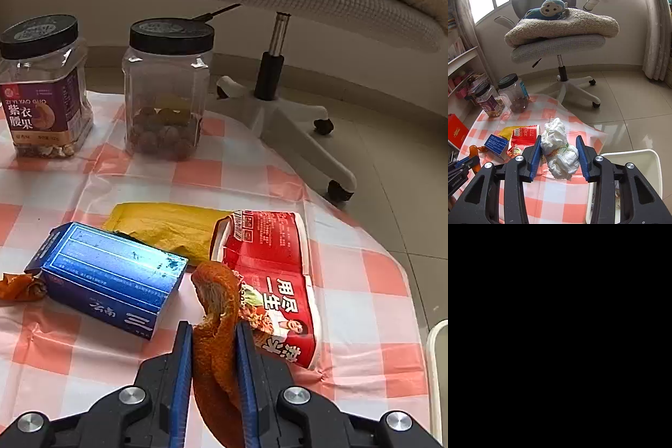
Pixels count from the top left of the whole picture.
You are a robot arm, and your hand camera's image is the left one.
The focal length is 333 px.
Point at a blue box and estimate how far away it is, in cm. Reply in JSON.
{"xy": [113, 277], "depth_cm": 25.1}
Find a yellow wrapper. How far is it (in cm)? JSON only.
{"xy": [167, 222], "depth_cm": 31.2}
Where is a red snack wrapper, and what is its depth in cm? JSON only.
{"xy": [276, 283], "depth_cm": 27.1}
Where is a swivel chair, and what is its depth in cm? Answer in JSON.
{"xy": [276, 73], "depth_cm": 67.0}
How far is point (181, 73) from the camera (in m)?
0.31
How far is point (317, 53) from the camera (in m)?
1.04
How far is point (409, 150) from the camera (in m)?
1.04
